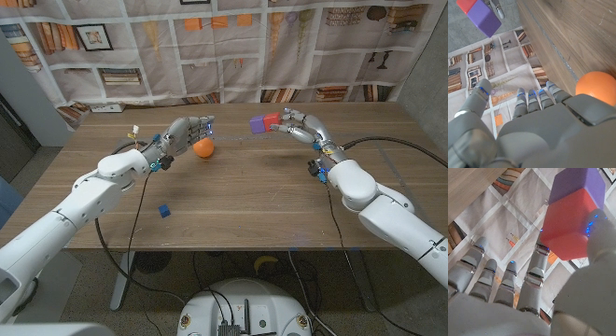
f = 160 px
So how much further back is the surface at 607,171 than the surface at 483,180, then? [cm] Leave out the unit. 24.2
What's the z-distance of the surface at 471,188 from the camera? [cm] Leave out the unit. 48.0
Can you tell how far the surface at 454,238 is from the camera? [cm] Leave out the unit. 53.6
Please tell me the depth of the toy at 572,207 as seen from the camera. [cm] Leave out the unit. 13.3
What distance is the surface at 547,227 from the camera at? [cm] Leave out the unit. 14.7
